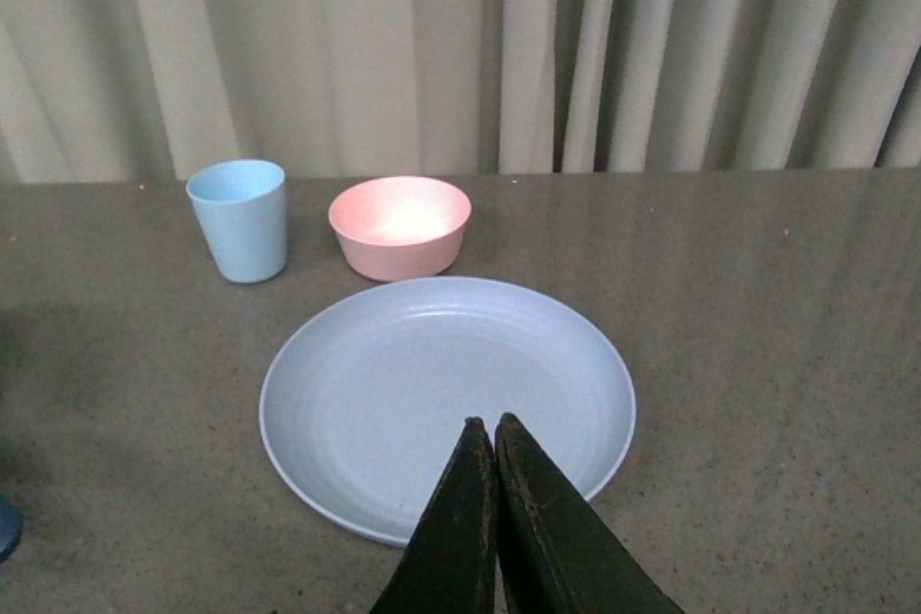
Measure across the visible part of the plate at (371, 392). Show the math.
Physical span ≈ 22.1 cm
Edge pixels: (266, 447), (621, 357)
Apparent span = √((621 - 266)² + (447 - 357)²) = 366 px
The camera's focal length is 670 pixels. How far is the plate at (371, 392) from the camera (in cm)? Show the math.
Depth = focal length · physical span / apparent span = 670 · 22.1 / 366 = 40.5 cm
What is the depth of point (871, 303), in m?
0.518
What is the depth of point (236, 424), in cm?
41.7
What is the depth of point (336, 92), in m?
0.672
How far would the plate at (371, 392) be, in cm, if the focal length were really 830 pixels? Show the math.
Depth = focal length · physical span / apparent span = 830 · 22.1 / 366 = 50.1 cm
